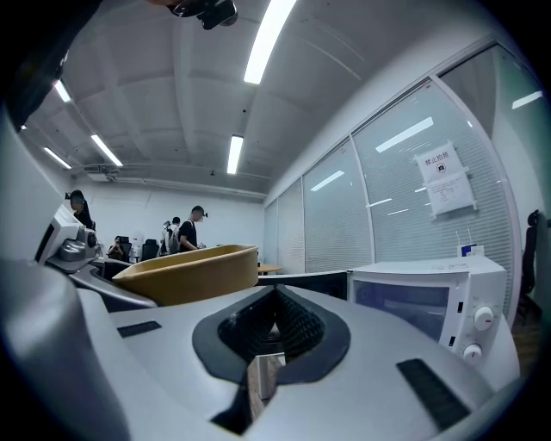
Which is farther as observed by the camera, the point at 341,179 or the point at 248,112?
the point at 248,112

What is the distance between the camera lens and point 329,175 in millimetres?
1542

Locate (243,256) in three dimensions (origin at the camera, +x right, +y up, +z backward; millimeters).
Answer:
(-34, -36, -131)

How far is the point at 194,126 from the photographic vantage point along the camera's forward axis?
2.23 meters

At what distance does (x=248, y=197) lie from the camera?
3.91 m

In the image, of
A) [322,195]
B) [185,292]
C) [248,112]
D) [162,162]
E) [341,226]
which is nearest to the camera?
[185,292]

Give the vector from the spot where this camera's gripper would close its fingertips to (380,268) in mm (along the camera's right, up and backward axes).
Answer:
(336, -94, -227)

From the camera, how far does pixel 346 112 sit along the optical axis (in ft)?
4.10

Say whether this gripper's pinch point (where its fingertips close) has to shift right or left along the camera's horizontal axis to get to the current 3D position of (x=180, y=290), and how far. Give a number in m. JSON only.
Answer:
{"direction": "left", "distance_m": 0.072}

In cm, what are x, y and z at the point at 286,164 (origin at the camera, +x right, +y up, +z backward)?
(22.4, 128.9, -277.5)

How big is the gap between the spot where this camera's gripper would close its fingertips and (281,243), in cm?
257.0

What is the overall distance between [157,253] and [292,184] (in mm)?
3680

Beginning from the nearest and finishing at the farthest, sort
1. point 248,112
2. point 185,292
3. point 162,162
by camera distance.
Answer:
point 185,292 < point 248,112 < point 162,162

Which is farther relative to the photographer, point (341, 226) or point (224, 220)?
point (224, 220)

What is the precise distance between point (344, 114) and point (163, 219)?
4.45 metres

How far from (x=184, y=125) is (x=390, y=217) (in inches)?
142.85

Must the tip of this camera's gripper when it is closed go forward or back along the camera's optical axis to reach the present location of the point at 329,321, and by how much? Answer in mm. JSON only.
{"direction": "back", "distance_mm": 49}

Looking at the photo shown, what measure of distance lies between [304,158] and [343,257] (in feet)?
5.66

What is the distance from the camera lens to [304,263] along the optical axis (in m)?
1.85

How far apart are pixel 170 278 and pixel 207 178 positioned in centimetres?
407.9

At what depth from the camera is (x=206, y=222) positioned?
130.24 inches

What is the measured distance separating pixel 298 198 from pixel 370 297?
75.16 inches

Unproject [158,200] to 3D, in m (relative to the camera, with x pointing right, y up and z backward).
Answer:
(-3.296, 0.603, -2.917)

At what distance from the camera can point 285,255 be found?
2422 mm

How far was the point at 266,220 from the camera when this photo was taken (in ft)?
11.95

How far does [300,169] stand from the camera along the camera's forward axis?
2.18 metres

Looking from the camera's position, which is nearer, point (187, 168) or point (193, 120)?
point (193, 120)
